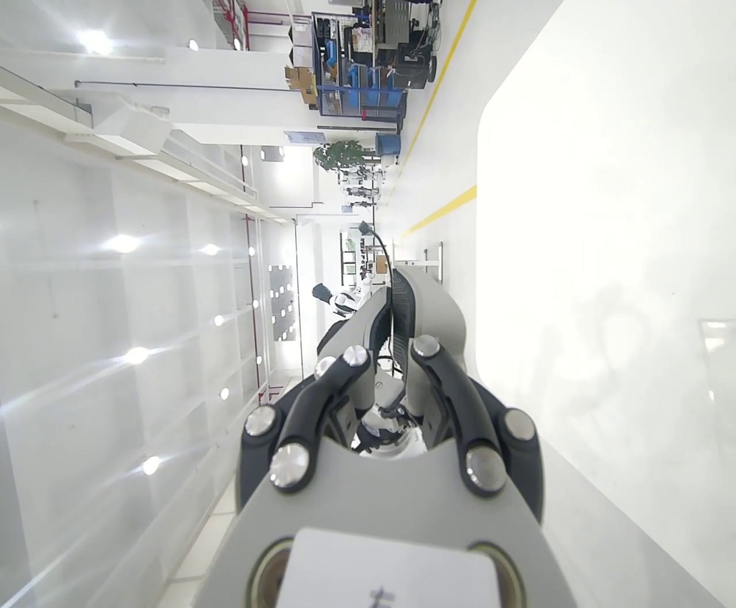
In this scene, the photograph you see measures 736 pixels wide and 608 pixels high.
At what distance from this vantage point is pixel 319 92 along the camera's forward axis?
4.111m

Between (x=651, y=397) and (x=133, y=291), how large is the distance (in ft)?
18.265

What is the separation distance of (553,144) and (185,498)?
22.454 ft

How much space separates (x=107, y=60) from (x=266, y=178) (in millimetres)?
3468

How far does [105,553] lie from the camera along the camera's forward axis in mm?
3230

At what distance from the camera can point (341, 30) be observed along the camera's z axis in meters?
3.944

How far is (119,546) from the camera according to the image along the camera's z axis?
341.0 centimetres

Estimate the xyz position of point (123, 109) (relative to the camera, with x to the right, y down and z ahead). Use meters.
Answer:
(-3.595, -2.351, 3.440)

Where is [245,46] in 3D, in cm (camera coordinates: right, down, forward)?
(-323.2, -532.1, 573.4)

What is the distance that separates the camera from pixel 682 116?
205mm

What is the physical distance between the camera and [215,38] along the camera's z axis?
517.7 centimetres

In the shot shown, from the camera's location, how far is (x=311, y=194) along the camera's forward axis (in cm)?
720.4

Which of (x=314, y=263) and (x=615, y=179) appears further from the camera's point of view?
(x=314, y=263)

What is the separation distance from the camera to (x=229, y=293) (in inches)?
236.39

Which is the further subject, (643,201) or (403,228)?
(403,228)

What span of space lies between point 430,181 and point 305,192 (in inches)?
199.55

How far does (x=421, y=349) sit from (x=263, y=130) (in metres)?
5.641

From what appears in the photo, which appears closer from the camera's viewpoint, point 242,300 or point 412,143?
point 412,143

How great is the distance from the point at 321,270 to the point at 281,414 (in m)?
7.499

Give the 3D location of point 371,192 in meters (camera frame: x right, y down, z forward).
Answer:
(-0.482, -2.391, 6.671)

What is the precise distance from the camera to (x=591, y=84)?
0.284 m

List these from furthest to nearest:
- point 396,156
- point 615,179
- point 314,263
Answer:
point 314,263 → point 396,156 → point 615,179

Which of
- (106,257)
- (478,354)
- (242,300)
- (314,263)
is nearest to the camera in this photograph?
(478,354)
